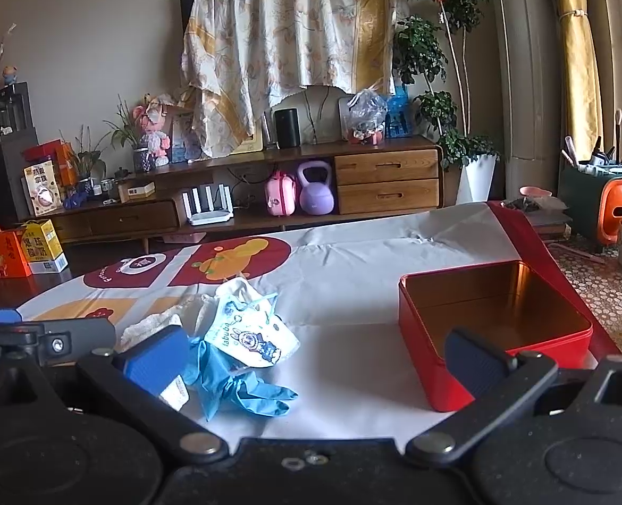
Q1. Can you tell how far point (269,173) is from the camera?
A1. The depth is 208.5 cm.

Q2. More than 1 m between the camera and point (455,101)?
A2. Yes.

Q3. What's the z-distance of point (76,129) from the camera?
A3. Maybe 205.8 cm.

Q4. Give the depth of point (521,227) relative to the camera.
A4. Close to 57.9 cm.

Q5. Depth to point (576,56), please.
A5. I'd estimate 122.7 cm.

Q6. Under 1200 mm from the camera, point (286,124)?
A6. No.

